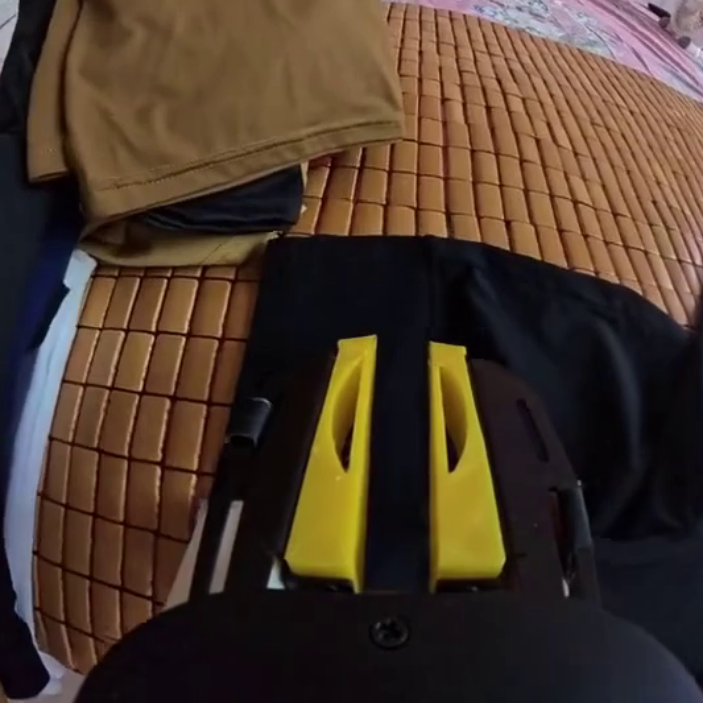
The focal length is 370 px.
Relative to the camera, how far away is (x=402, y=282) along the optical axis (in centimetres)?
23.5

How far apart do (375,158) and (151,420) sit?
26.8 centimetres

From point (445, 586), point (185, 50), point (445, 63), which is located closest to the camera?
point (445, 586)

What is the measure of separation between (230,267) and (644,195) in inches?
16.58

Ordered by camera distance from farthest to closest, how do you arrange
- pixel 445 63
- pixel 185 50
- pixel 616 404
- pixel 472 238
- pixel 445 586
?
pixel 445 63 → pixel 472 238 → pixel 616 404 → pixel 185 50 → pixel 445 586

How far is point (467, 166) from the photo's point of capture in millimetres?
298

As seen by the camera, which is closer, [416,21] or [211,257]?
[211,257]

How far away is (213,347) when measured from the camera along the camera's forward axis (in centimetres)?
23.3

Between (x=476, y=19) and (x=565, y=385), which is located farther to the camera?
(x=476, y=19)

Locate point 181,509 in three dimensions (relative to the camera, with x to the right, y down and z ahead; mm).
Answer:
(-103, 93, 199)

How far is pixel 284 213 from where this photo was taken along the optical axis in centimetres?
22.8

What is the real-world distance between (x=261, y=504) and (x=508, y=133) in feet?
1.293

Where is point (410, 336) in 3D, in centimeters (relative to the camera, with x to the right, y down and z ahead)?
(3.6, -0.9, 22.4)

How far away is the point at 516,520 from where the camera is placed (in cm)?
6.5

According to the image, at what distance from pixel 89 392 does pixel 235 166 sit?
176mm

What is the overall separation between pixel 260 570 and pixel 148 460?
0.184 m

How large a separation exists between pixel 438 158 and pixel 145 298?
26.7 cm

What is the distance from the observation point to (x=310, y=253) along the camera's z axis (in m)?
0.243

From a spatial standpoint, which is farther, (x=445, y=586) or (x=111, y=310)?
(x=111, y=310)

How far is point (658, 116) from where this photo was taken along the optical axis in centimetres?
37.8

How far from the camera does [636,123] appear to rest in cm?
36.5

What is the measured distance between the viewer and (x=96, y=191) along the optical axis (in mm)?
139

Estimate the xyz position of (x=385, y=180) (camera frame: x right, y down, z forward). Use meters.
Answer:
(0.026, -0.142, 0.289)
